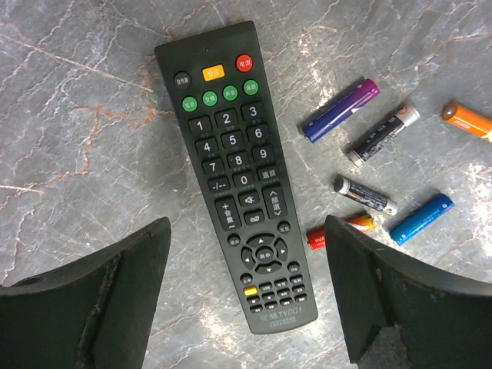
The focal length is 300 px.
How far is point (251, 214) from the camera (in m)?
0.16
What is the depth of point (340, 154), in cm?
17.6
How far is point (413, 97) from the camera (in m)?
0.16
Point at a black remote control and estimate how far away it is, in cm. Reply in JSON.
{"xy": [212, 71], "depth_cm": 13.6}
